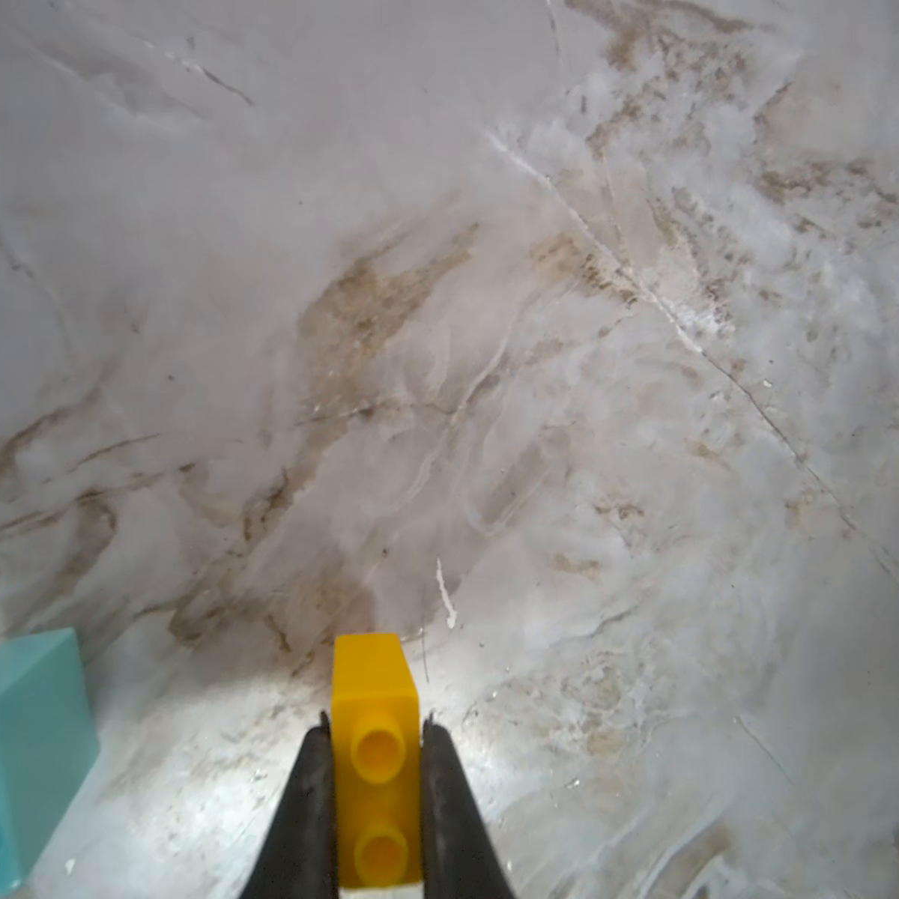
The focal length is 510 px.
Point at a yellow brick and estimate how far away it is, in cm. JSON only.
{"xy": [375, 694], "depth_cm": 8.5}
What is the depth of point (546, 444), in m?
0.144
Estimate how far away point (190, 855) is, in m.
0.127
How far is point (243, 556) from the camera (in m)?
0.128
